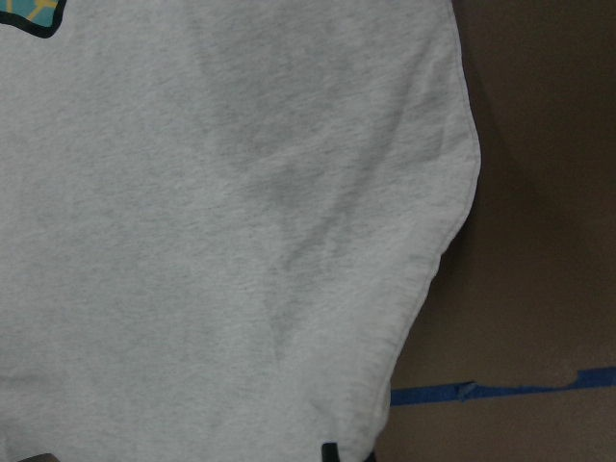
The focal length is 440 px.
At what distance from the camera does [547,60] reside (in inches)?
8.51

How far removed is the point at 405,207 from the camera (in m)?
0.247

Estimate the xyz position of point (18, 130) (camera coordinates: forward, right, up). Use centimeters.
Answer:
(33.0, -21.6, 7.4)

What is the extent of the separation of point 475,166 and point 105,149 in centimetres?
24.2

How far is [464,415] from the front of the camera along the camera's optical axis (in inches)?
9.98

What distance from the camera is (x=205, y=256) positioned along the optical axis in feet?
0.962

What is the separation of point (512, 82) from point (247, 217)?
0.165 meters

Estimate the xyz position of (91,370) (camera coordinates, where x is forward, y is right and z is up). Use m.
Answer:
(0.338, -0.165, -0.107)

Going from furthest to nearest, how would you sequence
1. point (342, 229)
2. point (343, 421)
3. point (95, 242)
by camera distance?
point (95, 242) → point (342, 229) → point (343, 421)

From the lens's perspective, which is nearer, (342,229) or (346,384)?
(346,384)

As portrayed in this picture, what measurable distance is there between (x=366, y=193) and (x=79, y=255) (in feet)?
0.718

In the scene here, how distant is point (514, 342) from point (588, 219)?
0.074 meters

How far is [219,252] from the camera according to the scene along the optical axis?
29.0cm

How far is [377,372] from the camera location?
0.596 feet

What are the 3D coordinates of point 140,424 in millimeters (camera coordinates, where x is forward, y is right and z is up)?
(329, -125, -145)

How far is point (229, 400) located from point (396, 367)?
0.117m

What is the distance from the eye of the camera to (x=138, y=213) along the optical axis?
0.306 metres

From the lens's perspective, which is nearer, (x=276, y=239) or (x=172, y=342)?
(x=276, y=239)

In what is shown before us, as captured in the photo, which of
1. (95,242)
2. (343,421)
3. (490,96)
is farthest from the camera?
(95,242)

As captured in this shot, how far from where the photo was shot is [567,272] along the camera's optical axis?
0.742ft

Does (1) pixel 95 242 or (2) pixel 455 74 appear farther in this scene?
(1) pixel 95 242

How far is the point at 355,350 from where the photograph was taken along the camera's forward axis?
199 millimetres
